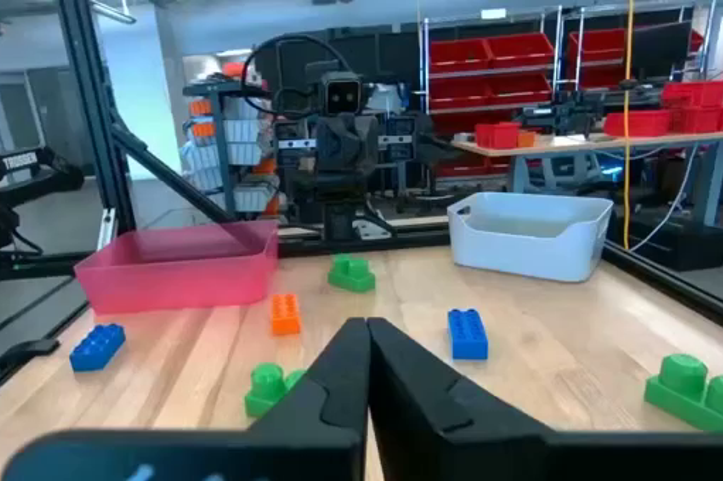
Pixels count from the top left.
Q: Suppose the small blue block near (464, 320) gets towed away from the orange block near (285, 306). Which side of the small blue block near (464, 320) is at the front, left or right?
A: Right
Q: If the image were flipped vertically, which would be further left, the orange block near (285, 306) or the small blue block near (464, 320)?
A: The orange block
